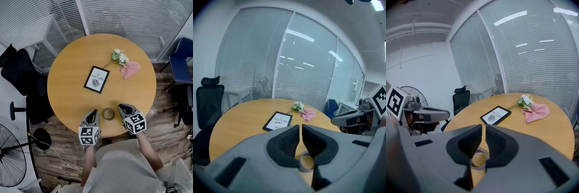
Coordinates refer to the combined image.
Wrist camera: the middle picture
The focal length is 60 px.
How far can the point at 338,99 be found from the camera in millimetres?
1229

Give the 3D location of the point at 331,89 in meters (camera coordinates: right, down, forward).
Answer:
(0.925, -0.161, 1.064)

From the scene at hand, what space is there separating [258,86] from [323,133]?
3.016ft

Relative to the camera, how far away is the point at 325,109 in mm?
1167

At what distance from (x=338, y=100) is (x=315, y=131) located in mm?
1760

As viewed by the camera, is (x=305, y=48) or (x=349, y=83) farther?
(x=349, y=83)

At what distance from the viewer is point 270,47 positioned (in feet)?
2.143

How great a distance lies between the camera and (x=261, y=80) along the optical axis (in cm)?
78.3

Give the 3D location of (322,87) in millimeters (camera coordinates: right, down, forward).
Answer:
(639, -171, 1002)

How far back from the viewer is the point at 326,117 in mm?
516

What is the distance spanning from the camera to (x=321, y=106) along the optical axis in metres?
1.144

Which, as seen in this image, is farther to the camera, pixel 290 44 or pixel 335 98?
pixel 335 98

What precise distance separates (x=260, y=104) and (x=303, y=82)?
0.695 meters

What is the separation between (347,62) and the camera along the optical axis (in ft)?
3.024

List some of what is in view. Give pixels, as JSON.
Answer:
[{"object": "roll", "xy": [306, 162]}]

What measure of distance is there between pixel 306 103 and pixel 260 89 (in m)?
0.835

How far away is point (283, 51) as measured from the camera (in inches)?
27.45

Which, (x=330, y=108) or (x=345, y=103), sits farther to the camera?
(x=345, y=103)
